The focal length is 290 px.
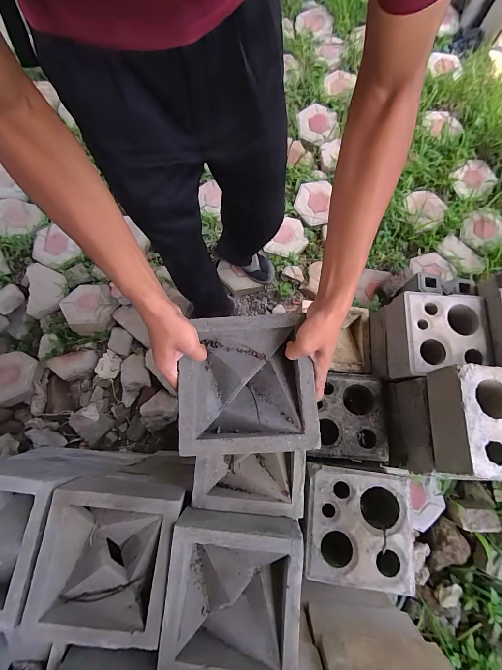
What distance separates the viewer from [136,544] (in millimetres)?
473

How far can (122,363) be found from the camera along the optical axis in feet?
3.645

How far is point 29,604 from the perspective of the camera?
16.22 inches

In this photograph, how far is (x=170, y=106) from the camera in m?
0.458

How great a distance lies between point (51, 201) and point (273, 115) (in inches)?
16.09

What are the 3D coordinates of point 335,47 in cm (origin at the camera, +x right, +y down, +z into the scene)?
(43.3, -146.7, 156.1)

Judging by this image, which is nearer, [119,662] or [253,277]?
[119,662]

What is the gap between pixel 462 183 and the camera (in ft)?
4.290

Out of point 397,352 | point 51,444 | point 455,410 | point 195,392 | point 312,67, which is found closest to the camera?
point 195,392

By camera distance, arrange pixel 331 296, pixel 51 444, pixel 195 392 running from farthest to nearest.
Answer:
pixel 51 444 → pixel 195 392 → pixel 331 296

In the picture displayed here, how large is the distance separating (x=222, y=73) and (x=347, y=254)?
33.2 cm

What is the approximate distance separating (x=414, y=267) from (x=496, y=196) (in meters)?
0.478

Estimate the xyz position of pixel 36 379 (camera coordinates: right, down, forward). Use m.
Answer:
(-0.814, 0.173, 1.099)

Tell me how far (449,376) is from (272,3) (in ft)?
2.172

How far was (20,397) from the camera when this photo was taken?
1.103 metres

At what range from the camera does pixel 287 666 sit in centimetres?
39.7

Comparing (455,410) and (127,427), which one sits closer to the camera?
(455,410)

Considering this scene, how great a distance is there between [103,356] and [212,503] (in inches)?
32.78

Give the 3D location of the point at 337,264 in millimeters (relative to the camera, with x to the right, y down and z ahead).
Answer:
(113, -91, 388)

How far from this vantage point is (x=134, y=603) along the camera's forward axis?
445 millimetres

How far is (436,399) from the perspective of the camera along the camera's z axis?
587 mm

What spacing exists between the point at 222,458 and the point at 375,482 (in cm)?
31.5

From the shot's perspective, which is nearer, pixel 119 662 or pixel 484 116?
pixel 119 662
